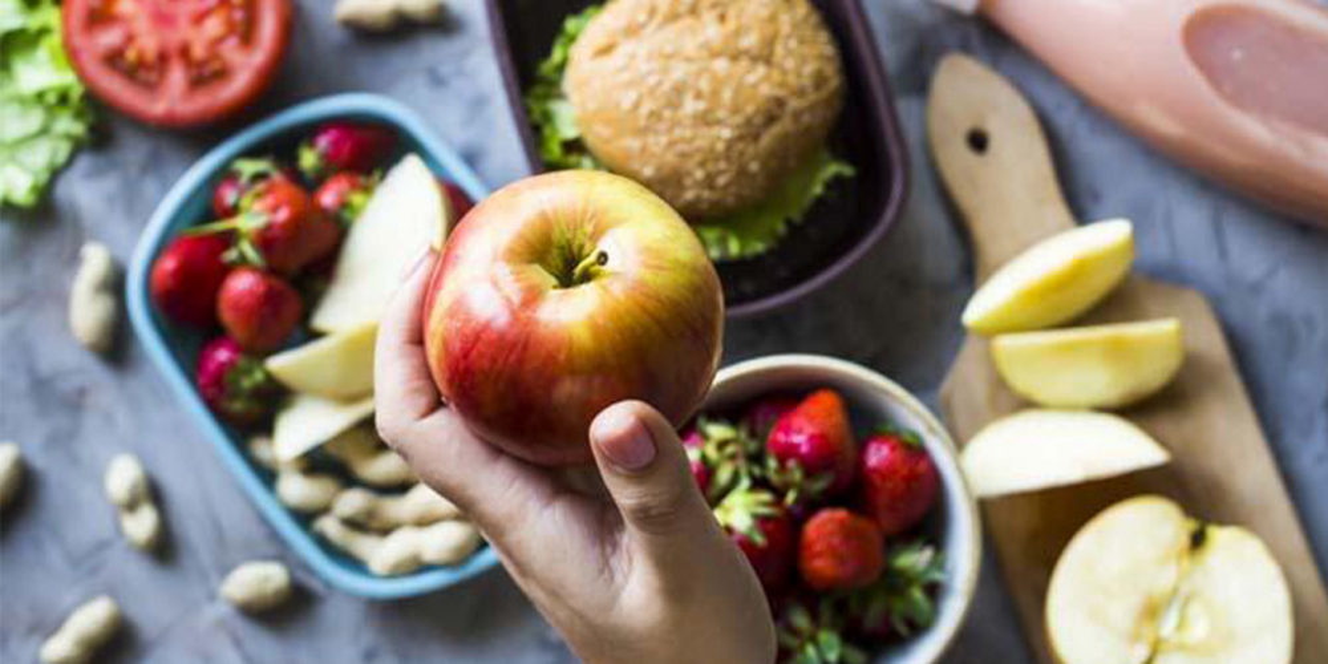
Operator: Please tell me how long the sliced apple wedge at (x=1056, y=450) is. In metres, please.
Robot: 0.068
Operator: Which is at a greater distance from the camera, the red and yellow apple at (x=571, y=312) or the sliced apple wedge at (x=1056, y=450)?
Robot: sliced apple wedge
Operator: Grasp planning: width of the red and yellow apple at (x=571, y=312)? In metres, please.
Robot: 0.077
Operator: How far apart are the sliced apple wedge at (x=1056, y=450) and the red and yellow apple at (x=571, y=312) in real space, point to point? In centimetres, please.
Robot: 26.4
